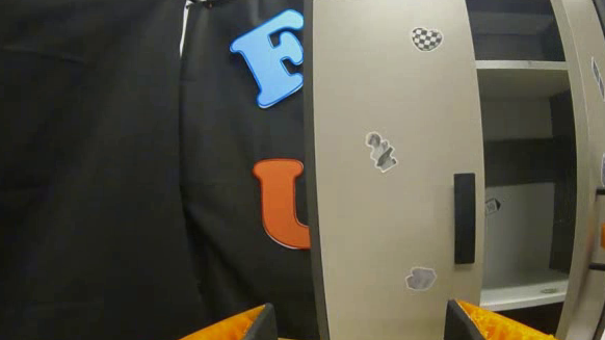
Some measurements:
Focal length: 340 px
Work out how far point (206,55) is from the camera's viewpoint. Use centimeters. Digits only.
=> 106
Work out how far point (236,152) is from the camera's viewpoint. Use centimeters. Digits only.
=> 105
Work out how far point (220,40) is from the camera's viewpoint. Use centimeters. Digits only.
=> 106
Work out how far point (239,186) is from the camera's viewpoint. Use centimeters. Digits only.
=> 104
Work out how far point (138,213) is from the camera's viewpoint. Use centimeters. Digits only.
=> 85
